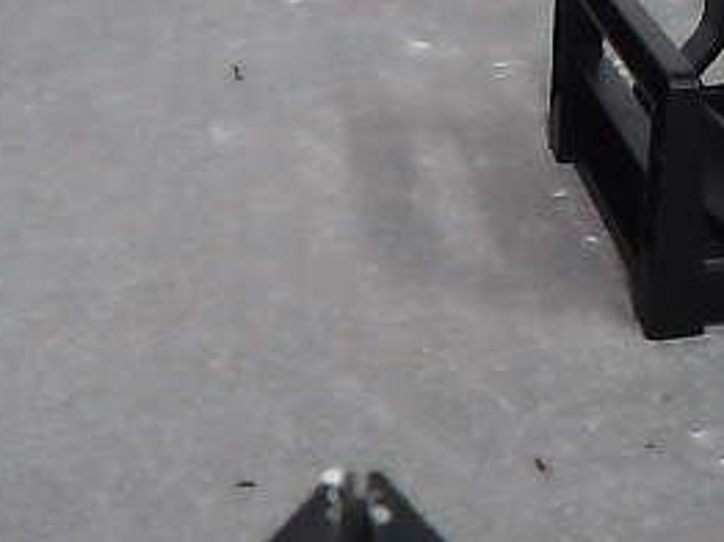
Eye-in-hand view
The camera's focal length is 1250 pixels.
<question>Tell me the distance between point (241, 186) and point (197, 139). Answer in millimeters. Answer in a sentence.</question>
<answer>My estimate is 42 millimetres.</answer>
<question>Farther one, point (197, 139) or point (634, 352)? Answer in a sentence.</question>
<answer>Point (197, 139) is more distant.</answer>
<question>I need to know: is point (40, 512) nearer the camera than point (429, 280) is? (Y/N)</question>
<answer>Y</answer>
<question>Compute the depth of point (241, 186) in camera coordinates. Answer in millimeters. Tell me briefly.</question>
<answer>Somewhere near 431 millimetres.</answer>
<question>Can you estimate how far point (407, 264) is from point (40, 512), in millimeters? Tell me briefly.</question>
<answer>Around 138 millimetres.</answer>
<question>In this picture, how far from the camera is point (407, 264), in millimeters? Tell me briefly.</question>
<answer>Around 386 millimetres.</answer>
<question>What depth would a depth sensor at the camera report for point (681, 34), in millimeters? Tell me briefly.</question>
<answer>Maybe 521 millimetres.</answer>
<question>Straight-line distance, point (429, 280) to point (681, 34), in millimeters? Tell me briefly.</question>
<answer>Roughly 208 millimetres in a straight line.</answer>
